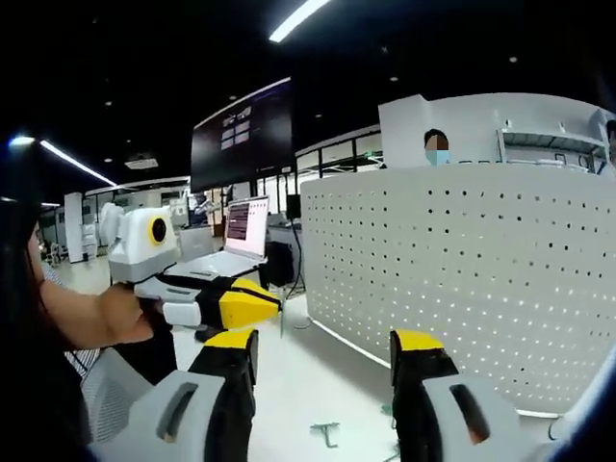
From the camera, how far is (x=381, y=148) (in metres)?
3.54

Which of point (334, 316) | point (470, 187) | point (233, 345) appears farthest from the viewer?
point (334, 316)

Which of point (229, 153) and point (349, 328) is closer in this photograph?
point (349, 328)

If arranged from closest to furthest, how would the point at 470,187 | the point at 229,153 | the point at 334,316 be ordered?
the point at 470,187 < the point at 334,316 < the point at 229,153

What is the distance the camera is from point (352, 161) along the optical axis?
155.28 inches

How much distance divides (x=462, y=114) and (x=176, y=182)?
6659mm

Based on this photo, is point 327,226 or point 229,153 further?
point 229,153

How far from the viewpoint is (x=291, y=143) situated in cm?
56.4

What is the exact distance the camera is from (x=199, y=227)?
3829 mm

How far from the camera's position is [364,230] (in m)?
0.35

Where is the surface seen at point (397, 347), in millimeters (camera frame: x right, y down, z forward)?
(38, 55, 84)

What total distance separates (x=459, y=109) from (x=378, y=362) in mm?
2950

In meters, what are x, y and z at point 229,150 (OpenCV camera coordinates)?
(-0.346, -0.331, 0.676)

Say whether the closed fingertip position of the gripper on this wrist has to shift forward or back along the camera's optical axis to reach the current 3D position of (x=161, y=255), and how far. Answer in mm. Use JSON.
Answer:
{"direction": "forward", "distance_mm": 26}

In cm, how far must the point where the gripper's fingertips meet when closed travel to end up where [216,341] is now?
7.8

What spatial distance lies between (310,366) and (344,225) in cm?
29.7

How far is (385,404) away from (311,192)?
1.499 feet

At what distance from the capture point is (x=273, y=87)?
554 millimetres

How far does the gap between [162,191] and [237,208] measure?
5.57 metres

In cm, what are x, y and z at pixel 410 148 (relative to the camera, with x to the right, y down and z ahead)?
(124.4, -121.2, 241.9)

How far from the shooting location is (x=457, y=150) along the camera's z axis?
78.50 inches

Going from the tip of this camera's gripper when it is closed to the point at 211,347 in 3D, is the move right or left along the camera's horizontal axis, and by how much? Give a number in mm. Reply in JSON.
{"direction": "left", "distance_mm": 64}

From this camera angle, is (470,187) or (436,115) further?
(436,115)

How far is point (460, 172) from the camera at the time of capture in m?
0.20

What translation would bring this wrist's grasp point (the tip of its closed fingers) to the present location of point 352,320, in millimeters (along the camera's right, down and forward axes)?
(58, 124, 276)

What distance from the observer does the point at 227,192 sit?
13.617 ft

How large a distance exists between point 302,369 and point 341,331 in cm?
13.1
